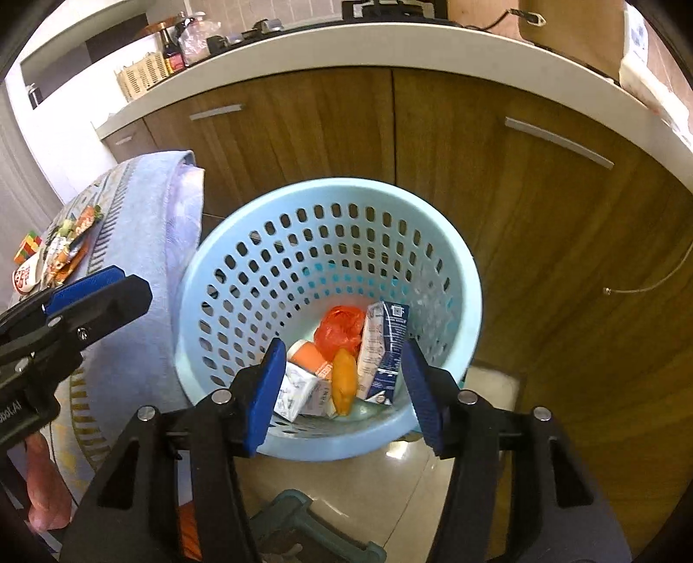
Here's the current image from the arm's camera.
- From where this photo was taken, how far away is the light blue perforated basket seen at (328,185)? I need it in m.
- about 0.279 meters
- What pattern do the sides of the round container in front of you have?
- Rows of small holes
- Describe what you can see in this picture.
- Your gripper's dark fingers are in front of a light blue basket holding a few cartons, a red plastic bag and an orange item, with wood-grain cabinets and a pale countertop behind it.
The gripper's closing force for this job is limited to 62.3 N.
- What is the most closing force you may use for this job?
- 62.3 N
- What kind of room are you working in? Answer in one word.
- Kitchen
